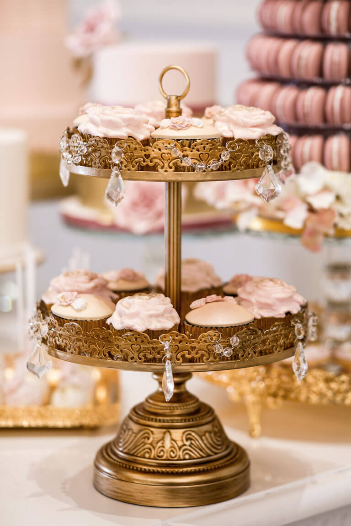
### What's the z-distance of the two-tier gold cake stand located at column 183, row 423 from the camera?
1.33 metres.

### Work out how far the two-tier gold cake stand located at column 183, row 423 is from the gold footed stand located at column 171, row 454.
0.04 metres.

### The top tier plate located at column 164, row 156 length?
0.20 metres.

